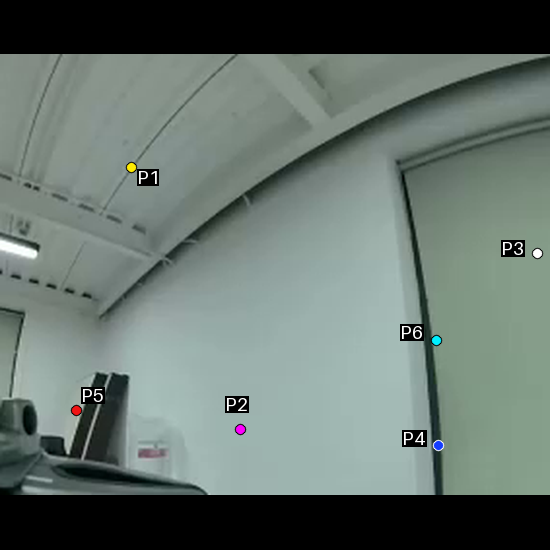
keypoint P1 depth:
203.8 cm
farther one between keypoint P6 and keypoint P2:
keypoint P2
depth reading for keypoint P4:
82.3 cm
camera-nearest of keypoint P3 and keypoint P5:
keypoint P3
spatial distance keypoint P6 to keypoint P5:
304.3 cm
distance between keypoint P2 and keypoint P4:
95.6 cm
